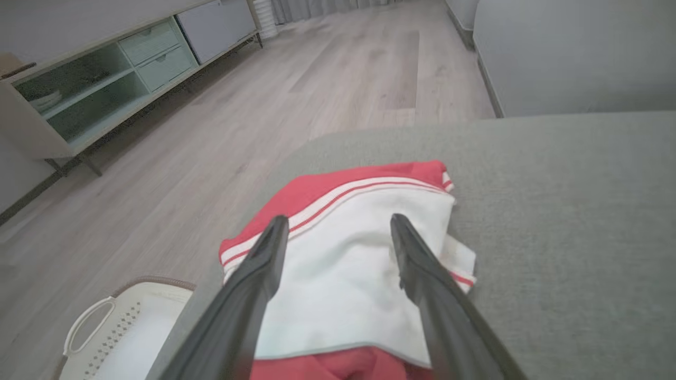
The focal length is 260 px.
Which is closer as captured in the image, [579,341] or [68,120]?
[579,341]

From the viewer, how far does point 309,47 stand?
7.019 feet

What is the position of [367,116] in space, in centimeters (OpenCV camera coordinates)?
(12.7, -37.2, 111.9)

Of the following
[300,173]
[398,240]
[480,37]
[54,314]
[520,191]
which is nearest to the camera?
[398,240]

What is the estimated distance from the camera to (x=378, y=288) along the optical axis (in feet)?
0.425

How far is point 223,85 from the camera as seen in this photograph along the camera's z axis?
1.874m

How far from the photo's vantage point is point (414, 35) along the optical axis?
1806 mm

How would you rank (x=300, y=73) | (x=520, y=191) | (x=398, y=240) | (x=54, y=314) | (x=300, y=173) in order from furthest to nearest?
(x=300, y=73)
(x=54, y=314)
(x=300, y=173)
(x=520, y=191)
(x=398, y=240)

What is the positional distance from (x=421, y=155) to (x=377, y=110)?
94.5cm

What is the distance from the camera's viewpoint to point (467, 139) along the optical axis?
269 mm

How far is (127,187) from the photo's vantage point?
111.6 cm

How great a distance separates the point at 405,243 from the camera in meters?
0.089

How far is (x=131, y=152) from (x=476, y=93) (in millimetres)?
1743

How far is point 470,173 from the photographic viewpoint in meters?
0.229

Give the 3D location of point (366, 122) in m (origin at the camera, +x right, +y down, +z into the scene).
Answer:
(0.116, -0.335, 1.080)

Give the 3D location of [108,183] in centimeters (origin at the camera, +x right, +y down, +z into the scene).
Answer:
(-108.8, -8.6, 118.2)

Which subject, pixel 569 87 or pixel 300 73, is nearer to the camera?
pixel 569 87

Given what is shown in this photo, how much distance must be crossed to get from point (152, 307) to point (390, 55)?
1.733 meters

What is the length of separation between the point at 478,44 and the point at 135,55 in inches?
68.62

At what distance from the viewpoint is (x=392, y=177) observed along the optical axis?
0.605ft

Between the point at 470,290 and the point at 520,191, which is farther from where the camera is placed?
the point at 520,191

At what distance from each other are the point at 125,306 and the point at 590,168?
0.755 meters

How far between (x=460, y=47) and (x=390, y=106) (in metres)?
0.749
